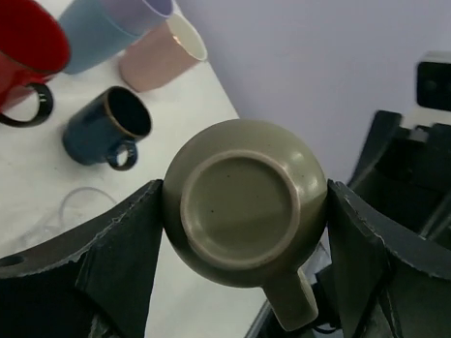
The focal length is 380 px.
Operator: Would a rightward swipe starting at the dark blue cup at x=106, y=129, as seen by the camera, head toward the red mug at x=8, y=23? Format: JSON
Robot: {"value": "no"}
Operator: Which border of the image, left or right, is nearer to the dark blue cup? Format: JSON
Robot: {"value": "left"}
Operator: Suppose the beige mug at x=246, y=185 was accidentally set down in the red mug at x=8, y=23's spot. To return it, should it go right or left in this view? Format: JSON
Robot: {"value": "right"}
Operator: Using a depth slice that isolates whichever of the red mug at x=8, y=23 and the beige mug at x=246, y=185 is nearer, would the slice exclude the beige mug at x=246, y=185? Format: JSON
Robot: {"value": "no"}
